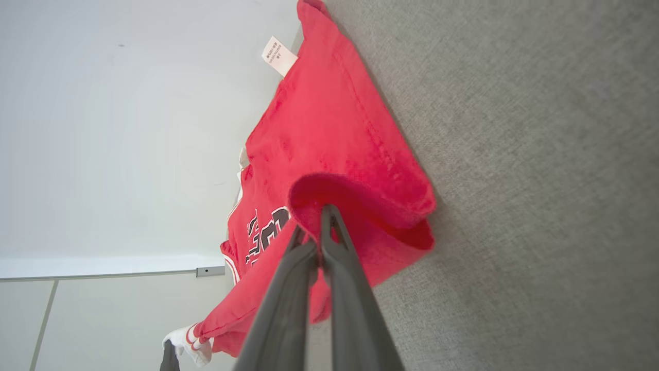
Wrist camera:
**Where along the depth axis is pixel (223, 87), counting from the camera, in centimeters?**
52 cm

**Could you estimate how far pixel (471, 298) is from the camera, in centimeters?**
10 cm

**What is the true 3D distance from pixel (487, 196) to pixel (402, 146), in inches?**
2 in

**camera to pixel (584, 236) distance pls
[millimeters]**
77 mm

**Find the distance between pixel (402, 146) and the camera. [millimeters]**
132 mm

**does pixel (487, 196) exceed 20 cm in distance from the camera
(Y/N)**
N

